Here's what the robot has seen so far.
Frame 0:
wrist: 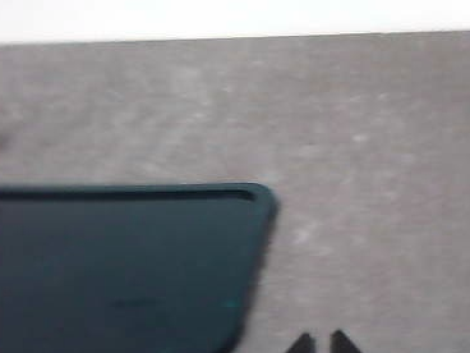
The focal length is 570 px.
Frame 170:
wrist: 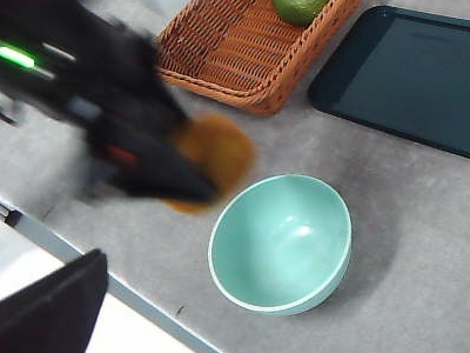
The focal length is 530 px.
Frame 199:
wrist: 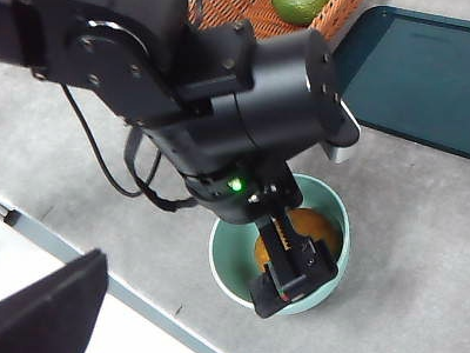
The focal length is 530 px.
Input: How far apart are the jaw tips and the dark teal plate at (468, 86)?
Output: about 17.4 inches
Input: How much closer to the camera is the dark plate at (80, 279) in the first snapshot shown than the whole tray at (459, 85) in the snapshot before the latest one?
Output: 7.8 inches
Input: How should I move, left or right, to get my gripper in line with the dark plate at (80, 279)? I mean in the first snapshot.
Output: left
